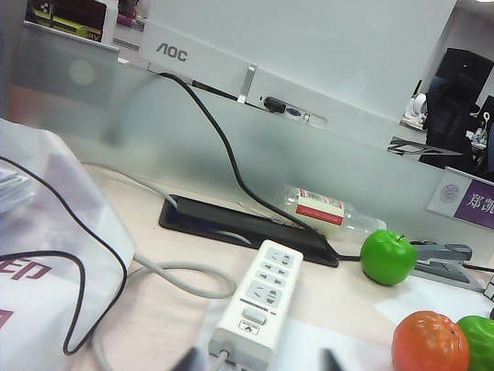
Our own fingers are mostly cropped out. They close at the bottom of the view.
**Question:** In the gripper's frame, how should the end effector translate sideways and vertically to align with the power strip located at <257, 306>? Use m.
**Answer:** The alignment correction needed for the power strip located at <257, 306> in gripper coordinates is 0.036 meters to the left and 0.215 meters down.

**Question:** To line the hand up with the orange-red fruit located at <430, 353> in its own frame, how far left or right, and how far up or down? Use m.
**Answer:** Move the gripper 0.129 meters to the right and 0.249 meters down.

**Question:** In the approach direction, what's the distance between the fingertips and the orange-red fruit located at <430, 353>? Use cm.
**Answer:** About 20.8 centimeters, forward only.

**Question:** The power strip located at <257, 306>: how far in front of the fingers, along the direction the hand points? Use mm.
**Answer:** Roughly 232 millimeters.

